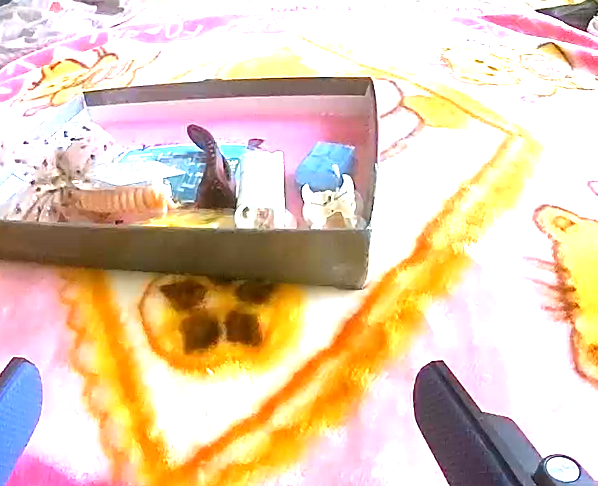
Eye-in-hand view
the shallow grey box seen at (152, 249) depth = 28 centimetres
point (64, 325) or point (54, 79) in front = point (64, 325)
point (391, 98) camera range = 47 centimetres
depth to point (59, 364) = 24 centimetres
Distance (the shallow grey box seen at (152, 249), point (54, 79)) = 52 centimetres
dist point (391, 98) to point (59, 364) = 38 centimetres
